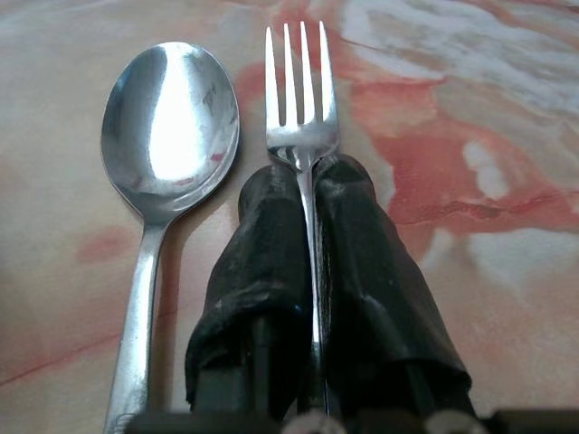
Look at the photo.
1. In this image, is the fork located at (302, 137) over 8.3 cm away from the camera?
Yes.
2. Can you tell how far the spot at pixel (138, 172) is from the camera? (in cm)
10.2
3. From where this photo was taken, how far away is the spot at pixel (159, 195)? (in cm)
10.0
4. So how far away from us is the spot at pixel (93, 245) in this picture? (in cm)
9.9
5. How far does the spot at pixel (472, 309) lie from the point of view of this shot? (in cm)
9.4
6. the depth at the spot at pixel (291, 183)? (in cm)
10.3
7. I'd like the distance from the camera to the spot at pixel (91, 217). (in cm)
10.4
